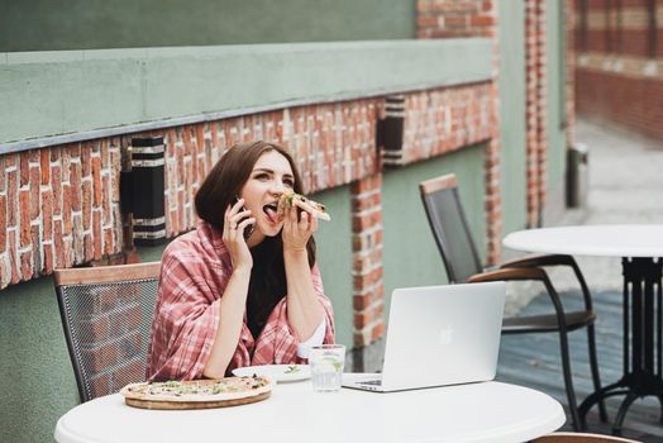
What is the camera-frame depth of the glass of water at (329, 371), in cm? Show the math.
Edge pixels: (326, 344), (326, 391)
Physical size parallel to the image plane ~ 11.2 cm
Size in the image = 391 - 344 = 47 px
Focal length ~ 1770 px
Depth = focal length * physical size / size in the image = 1770 * 11.2 / 47 = 421.8 cm
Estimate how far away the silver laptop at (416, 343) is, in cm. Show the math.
Edge pixels: (342, 376), (497, 363)
Physical size parallel to the image plane ~ 36.5 cm
Size in the image = sqrt((497 - 342)**2 + (376 - 363)**2) = 156 px
Depth = focal length * physical size / size in the image = 1770 * 36.5 / 156 = 414.1 cm
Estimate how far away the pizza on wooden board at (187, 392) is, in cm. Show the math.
Edge pixels: (122, 398), (272, 390)
Physical size parallel to the image plane ~ 34.5 cm
Size in the image = sqrt((272 - 122)**2 + (398 - 390)**2) = 150 px
Depth = focal length * physical size / size in the image = 1770 * 34.5 / 150 = 407.1 cm
